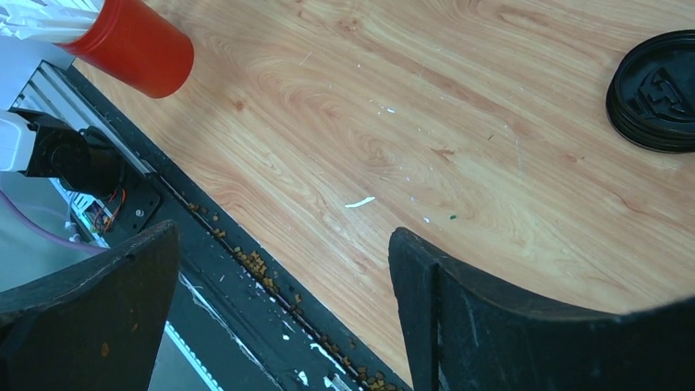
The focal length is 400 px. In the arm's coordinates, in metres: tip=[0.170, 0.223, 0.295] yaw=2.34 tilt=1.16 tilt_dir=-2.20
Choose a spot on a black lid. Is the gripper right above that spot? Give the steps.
Black lid: at (650, 102)
Going straight down, the gripper lands at: (399, 262)
Error right in the image ≈ 0.214 m
Error up in the image ≈ 0.119 m
Image right, in the arm's axes = (cos(yaw), sin(yaw)) = (cos(2.34), sin(2.34)) = (-0.696, 0.718)
Image up, in the arm's axes = (-sin(yaw), cos(yaw)) = (-0.718, -0.696)
Move = error right × image right + error up × image up = 0.214 × (-0.696, 0.718) + 0.119 × (-0.718, -0.696) = (-0.234, 0.071) m
Target = tip + move = (0.170, 0.223) + (-0.234, 0.071) = (-0.064, 0.294) m
Length of the move = √((-0.234)² + 0.071²) = 0.245 m
Lined up (within 0.02 m)? 0.245 ≥ 0.02, so no
